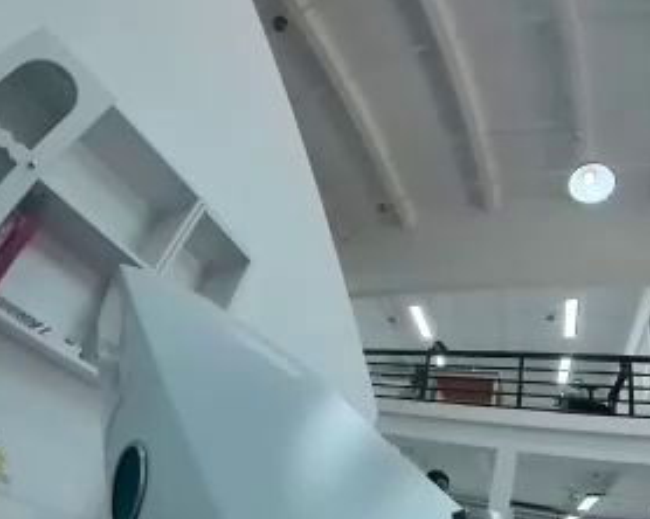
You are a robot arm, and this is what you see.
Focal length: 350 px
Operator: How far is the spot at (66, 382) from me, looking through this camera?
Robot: Estimated at 0.90 m.
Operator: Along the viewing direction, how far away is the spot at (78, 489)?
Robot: Its depth is about 0.82 m.
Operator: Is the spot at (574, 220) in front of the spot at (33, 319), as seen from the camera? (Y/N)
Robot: N
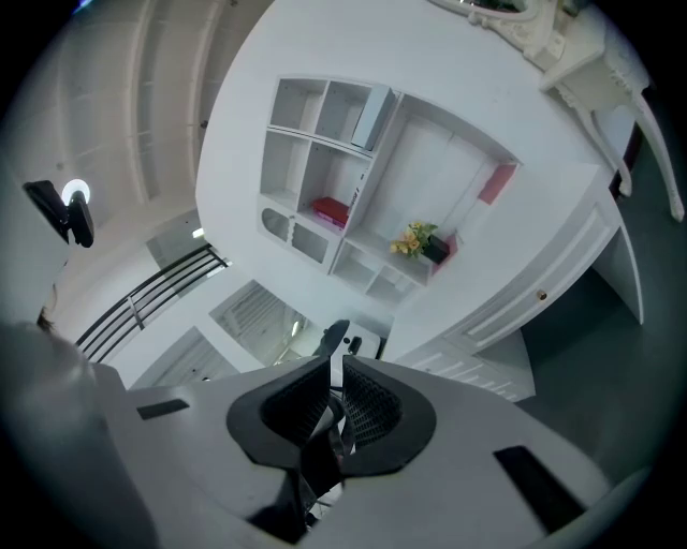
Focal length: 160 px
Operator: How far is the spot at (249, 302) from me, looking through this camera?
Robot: Estimated at 2.37 m.
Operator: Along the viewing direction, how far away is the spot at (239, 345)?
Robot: Its depth is about 1.66 m.
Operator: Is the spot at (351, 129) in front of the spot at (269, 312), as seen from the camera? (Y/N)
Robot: Y
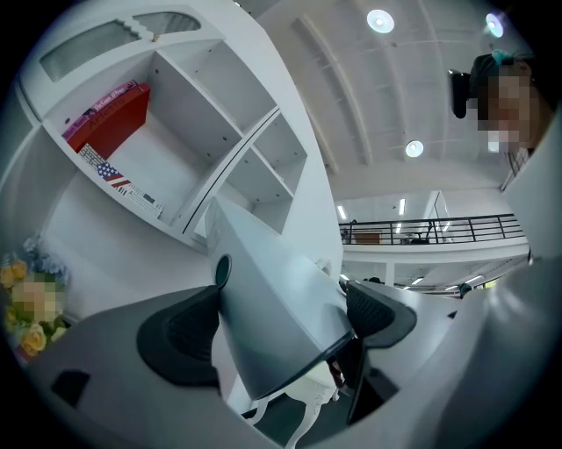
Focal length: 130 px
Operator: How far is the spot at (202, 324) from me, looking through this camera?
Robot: Estimated at 0.06 m.
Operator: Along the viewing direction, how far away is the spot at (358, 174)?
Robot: Its depth is about 5.13 m.
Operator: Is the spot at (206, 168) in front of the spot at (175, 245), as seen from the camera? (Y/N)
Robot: N
